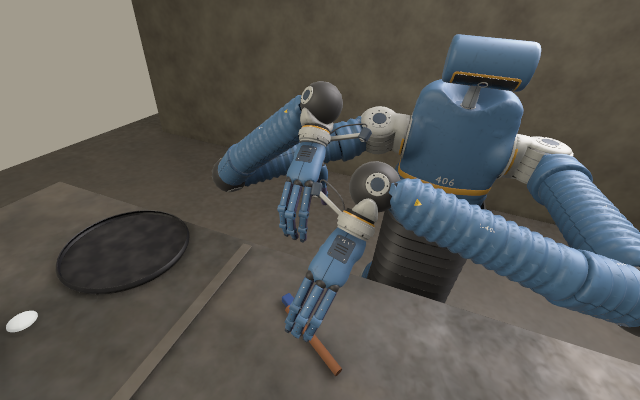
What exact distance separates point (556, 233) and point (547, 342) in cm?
217.8

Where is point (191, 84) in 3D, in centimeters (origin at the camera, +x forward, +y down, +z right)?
(293.6, -115.9, -128.9)

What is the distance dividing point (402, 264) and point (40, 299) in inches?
39.82

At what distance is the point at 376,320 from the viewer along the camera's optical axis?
695mm

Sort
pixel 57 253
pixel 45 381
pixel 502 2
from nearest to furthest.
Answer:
pixel 45 381
pixel 57 253
pixel 502 2

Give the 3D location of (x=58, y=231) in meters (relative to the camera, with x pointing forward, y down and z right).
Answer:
(0.855, 0.092, -0.764)

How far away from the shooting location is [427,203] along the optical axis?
44.5cm

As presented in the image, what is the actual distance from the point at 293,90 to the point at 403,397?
249.2cm

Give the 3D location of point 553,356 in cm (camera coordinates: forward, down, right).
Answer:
(65.5, 35.0, 52.3)

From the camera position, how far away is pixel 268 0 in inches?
90.51

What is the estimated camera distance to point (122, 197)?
2.319 m

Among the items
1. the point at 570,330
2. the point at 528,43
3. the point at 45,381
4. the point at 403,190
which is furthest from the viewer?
the point at 570,330

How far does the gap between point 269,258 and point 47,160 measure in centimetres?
305.0

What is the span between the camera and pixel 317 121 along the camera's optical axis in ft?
1.896

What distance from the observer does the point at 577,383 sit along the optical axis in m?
0.610

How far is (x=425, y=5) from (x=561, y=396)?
2.230 metres

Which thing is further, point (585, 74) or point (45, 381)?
point (585, 74)

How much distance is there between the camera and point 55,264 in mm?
758

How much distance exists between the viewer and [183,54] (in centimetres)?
279.1

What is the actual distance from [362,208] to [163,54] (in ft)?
10.584

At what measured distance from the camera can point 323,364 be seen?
60.2cm

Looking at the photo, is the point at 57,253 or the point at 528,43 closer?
the point at 528,43

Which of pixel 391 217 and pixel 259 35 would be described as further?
pixel 259 35
